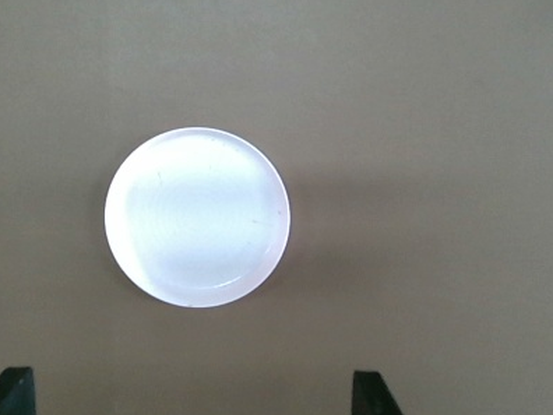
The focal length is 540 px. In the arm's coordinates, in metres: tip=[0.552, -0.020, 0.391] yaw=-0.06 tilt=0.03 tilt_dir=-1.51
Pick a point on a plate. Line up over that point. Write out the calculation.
Plate: at (196, 204)
Going straight down, the gripper lands at: (219, 189)
Gap right in the image ≈ -0.024 m
Gap up in the image ≈ -0.015 m
Image right, in the arm's axes = (cos(yaw), sin(yaw)) = (cos(-0.06), sin(-0.06)) = (0.998, -0.060)
Image up, in the arm's axes = (-sin(yaw), cos(yaw)) = (0.060, 0.998)
Move = gap right × image right + gap up × image up = -0.024 × (0.998, -0.060) + (-0.015) × (0.060, 0.998) = (-0.025, -0.014) m
Target = tip + move = (0.552, -0.020) + (-0.025, -0.014) = (0.527, -0.034) m
Length of the move = √((-0.025)² + (-0.014)²) = 0.029 m
Lined up before moving (within 0.02 m)? 0.029 ≥ 0.02, so no
